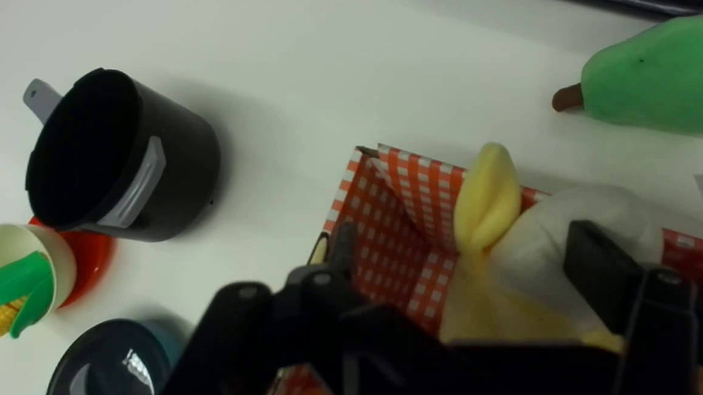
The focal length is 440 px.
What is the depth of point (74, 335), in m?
0.367
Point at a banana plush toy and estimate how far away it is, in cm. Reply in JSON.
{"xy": [487, 207], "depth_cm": 18.1}
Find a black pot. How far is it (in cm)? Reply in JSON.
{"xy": [183, 165], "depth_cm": 30.2}
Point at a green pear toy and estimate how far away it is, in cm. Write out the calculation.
Position in the image: (676, 74)
Edges: (652, 129), (662, 23)
Size in pixels = √((662 − 652)² + (129 − 23)²) = 106 px
Real size ≈ 5.8 cm
Distance = focal length × real size / size in pixels = 440 × 5.8 / 106 = 24.1 cm
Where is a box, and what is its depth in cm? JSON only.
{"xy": [374, 231], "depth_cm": 24.7}
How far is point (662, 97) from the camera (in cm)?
24.1
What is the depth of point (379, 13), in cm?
36.4
